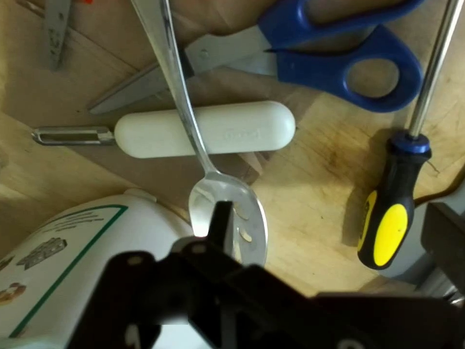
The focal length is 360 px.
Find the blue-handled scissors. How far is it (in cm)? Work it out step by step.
Pixel: (251, 50)
Edge pixels: (184, 56), (414, 56)
Size in the image = 414 - 184 = 230 px
Real size ≈ 11.6 cm
Depth = focal length × real size / size in the image = 360 × 11.6 / 230 = 18.2 cm
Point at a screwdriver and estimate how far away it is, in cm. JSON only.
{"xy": [389, 204], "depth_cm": 20.7}
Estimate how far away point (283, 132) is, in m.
0.198
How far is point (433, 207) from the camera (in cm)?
15.1
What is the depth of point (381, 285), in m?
0.283
